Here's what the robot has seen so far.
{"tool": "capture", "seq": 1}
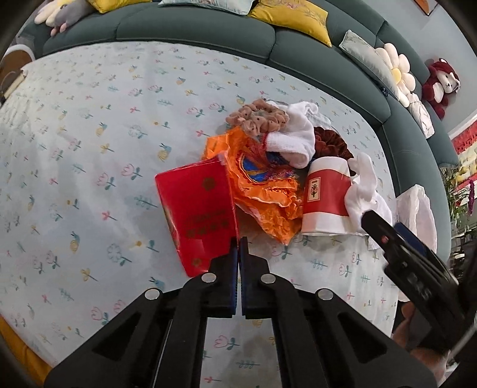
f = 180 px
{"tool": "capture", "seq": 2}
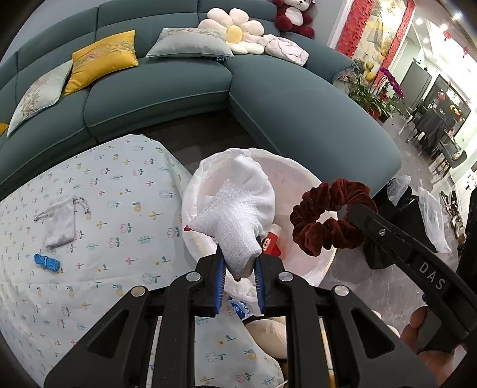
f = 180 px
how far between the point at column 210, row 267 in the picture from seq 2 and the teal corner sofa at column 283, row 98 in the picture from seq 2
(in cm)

68.2cm

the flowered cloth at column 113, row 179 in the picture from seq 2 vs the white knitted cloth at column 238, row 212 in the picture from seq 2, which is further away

the flowered cloth

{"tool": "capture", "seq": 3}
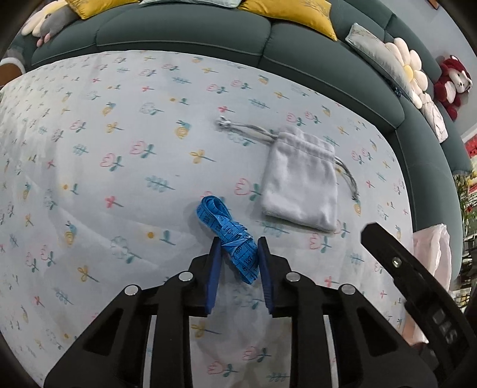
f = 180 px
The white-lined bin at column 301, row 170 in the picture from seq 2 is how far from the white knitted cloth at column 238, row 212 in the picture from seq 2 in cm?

25.4cm

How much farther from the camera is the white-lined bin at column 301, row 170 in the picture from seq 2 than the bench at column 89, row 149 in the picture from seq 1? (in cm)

17.2cm

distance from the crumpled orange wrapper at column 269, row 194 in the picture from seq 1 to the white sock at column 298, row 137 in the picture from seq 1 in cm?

8.3cm

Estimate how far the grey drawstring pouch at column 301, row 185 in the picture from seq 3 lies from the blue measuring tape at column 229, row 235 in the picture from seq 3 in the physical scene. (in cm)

8.4cm

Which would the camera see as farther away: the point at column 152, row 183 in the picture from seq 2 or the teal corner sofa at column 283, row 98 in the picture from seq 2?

the teal corner sofa at column 283, row 98 in the picture from seq 2

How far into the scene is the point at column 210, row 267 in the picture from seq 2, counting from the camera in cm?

8.7cm

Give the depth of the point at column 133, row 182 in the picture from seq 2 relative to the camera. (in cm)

28.1cm

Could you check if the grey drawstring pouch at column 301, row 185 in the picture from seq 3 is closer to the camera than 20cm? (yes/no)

yes

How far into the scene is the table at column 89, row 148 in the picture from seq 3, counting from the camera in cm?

12.6cm

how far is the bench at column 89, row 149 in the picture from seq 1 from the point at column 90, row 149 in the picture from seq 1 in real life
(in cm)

0.2cm

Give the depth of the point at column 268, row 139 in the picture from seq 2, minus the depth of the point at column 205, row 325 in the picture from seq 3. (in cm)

52.1cm

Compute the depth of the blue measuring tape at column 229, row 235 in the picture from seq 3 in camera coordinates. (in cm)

11.4cm

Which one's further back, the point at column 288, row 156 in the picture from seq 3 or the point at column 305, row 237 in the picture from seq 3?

the point at column 288, row 156 in the picture from seq 3

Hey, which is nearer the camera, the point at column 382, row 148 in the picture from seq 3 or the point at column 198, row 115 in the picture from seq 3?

the point at column 198, row 115 in the picture from seq 3

